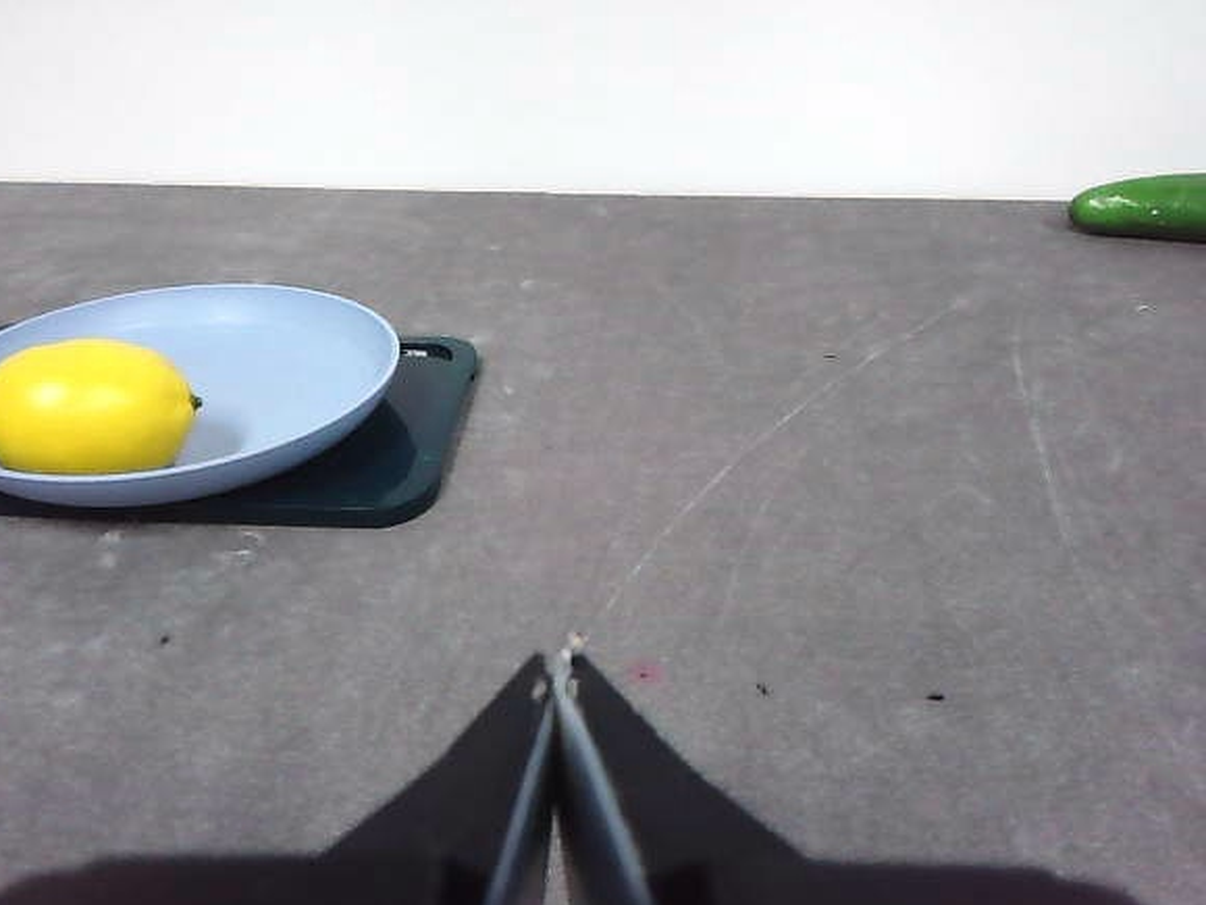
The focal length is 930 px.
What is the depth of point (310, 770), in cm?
26.7
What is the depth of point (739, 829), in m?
0.09
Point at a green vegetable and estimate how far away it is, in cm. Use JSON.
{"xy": [1142, 207], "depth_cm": 61.9}
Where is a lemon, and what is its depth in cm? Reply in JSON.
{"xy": [82, 406], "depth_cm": 33.8}
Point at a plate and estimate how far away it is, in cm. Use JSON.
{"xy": [302, 358], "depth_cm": 45.9}
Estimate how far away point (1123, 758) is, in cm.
26.8
